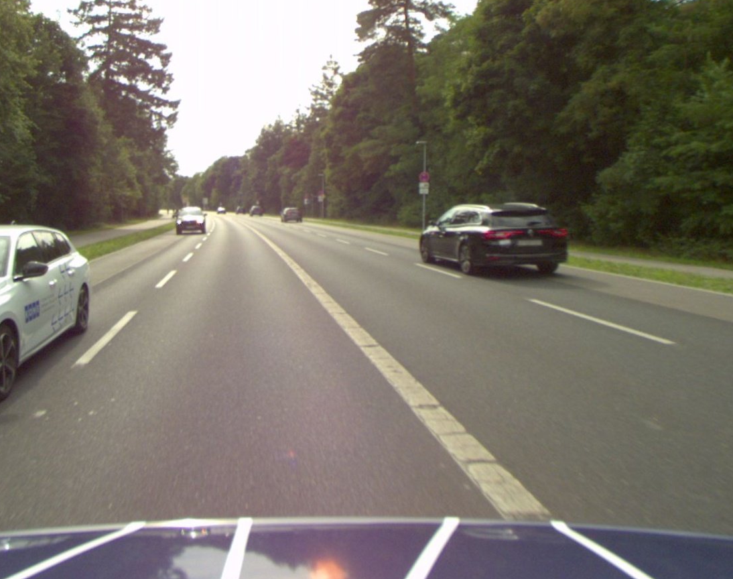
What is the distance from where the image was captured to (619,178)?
22218 millimetres

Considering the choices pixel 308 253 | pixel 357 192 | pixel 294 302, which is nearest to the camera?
pixel 294 302

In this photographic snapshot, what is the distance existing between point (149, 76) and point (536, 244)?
53.4 m

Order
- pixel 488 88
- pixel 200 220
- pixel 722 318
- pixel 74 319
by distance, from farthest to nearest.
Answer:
pixel 200 220, pixel 488 88, pixel 722 318, pixel 74 319

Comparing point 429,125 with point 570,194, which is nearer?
point 570,194

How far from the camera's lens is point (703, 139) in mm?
19229

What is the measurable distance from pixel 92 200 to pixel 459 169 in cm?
2528

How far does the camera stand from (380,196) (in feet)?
186

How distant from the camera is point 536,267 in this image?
10.9 meters

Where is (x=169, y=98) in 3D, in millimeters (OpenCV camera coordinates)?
(-20499, -19614, 58586)

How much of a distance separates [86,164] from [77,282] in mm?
29829

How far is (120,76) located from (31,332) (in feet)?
186

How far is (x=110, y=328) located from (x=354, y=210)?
62.1 meters

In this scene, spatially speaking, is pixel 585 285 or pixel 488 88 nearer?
pixel 585 285

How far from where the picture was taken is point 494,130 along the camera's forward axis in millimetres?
30233

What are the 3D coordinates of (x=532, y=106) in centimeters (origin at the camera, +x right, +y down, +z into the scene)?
(721, -841, 2906)

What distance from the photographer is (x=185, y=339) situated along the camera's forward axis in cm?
763

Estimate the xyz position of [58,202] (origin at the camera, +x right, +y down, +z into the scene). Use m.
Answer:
(-20.55, -5.58, 37.04)

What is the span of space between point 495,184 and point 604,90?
50.1 feet

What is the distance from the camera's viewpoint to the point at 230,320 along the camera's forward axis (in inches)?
347

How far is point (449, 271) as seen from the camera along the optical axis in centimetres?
1441

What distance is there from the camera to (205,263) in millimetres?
17347

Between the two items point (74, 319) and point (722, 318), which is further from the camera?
point (722, 318)
